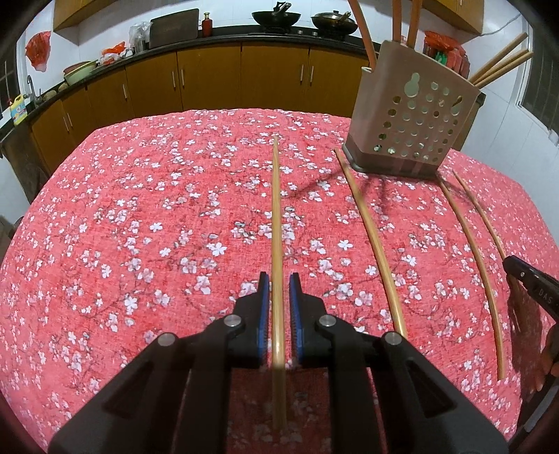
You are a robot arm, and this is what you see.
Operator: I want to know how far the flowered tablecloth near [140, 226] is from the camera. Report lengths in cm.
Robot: About 14.9 cm.
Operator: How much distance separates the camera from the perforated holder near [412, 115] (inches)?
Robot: It's 6.2 in away.
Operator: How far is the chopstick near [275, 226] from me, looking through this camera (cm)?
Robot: Maybe 15.7 cm.
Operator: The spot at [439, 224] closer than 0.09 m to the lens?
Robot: no
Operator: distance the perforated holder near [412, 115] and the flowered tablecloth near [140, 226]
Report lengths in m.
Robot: ~0.267 m
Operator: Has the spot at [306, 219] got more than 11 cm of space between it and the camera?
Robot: yes
